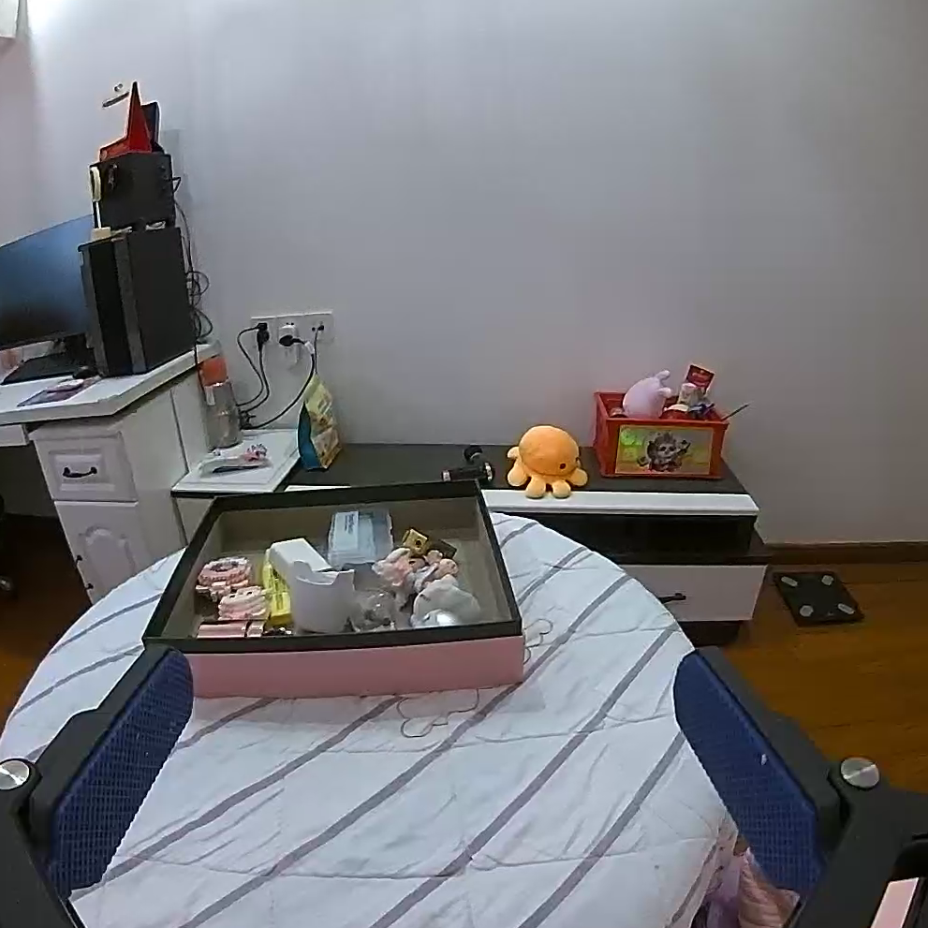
Q1. What's the z-distance of the red crate from the camera (feet)? Round it. Tell me briefly.
A1. Looking through the camera, the red crate is about 5 ft away.

